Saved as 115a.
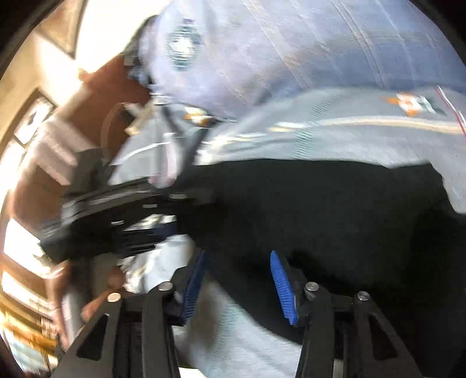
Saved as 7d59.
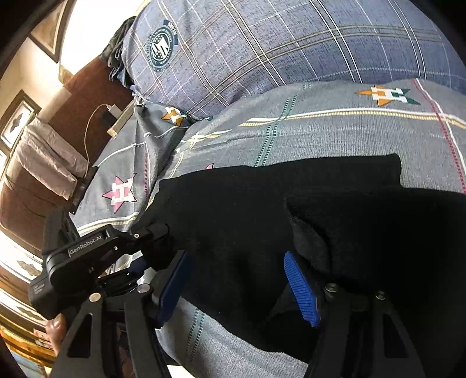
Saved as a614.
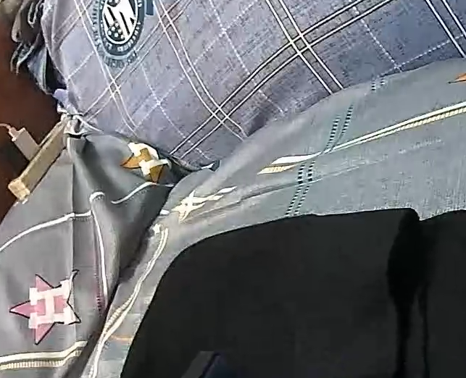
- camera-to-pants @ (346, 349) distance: 154 mm
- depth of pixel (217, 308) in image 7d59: 139 mm
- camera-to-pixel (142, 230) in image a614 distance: 594 mm
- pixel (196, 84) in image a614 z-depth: 589 mm
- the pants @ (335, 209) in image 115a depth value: 121 mm
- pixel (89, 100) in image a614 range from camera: 722 mm
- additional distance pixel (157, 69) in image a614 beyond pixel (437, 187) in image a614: 367 mm
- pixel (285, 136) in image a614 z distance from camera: 503 mm
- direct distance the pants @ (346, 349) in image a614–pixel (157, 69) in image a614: 539 mm
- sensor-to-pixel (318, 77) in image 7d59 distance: 249 mm
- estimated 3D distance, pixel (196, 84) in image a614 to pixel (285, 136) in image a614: 162 mm
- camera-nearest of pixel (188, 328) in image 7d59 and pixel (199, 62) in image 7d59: Pixel (188, 328) in image 7d59
